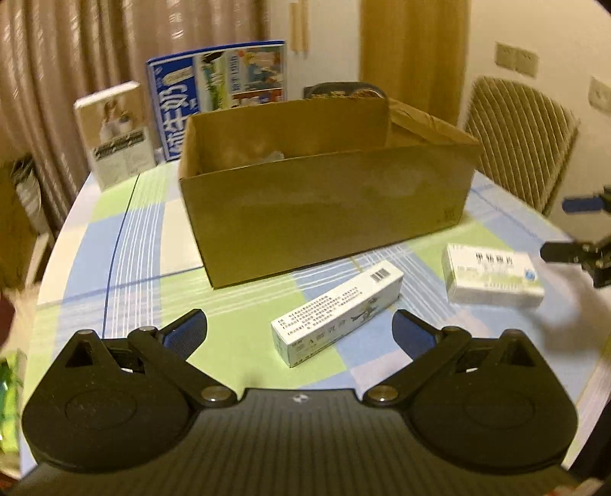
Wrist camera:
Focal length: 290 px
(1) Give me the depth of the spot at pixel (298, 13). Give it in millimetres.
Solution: 772mm
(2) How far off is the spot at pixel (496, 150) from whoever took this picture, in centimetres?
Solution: 75.3cm
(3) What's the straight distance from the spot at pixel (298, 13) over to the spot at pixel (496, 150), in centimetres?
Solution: 84.9cm
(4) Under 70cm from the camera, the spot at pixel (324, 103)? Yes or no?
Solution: yes
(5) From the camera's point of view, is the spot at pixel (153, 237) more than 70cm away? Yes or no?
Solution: no
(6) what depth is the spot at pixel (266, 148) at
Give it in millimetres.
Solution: 417mm
